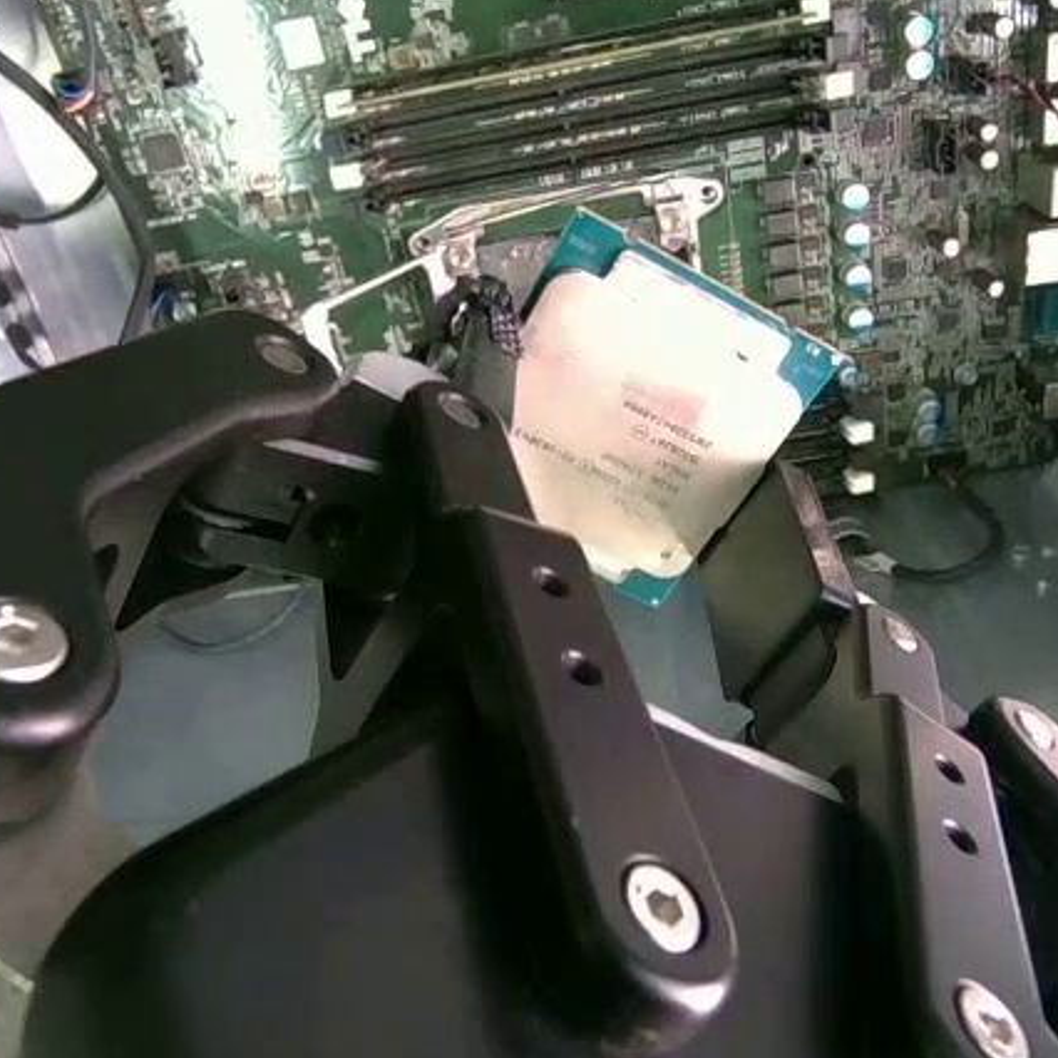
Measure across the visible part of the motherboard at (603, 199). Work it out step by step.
Physical size ≈ 28.3 cm
Edge pixels: (145, 199), (1019, 199)
Apparent size = 1019 − 145 = 874 px
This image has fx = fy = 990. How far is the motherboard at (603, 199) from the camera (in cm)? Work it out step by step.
Distance from the camera = focal length × physical size ÷ apparent size = 990 × 28.3 ÷ 874 = 32.1 cm
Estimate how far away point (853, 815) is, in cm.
9.4
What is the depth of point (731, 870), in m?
0.079
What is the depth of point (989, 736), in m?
0.115
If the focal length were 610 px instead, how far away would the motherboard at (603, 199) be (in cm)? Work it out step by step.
Distance from the camera = focal length × physical size ÷ apparent size = 610 × 28.3 ÷ 874 = 19.8 cm
